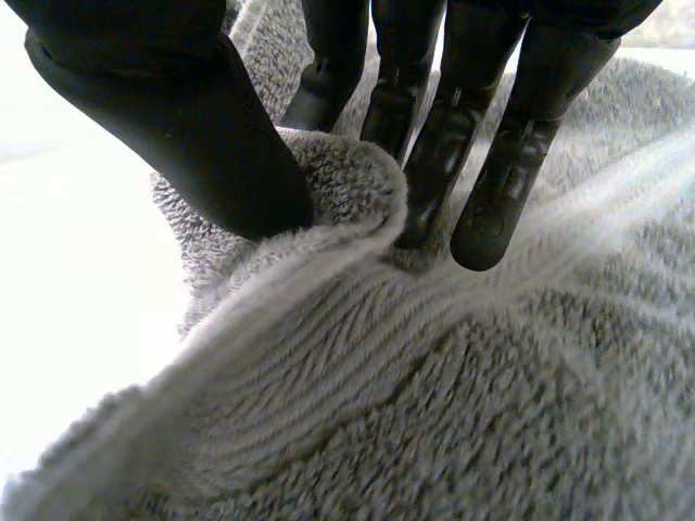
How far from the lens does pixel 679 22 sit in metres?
0.538

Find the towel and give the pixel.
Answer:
(348, 185)
